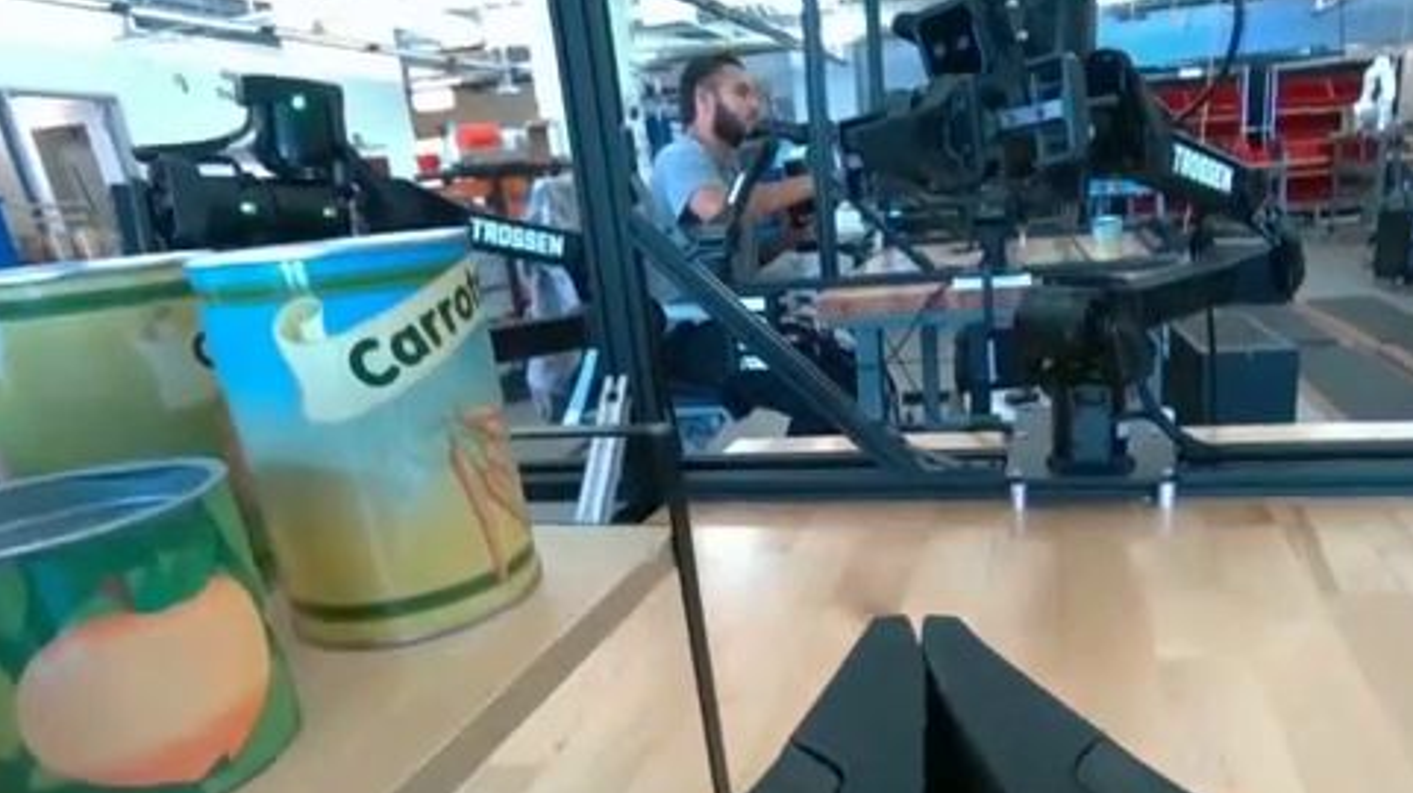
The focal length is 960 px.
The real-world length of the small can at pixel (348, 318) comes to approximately 3.8 inches.
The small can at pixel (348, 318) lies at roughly 8.6 inches from the camera.
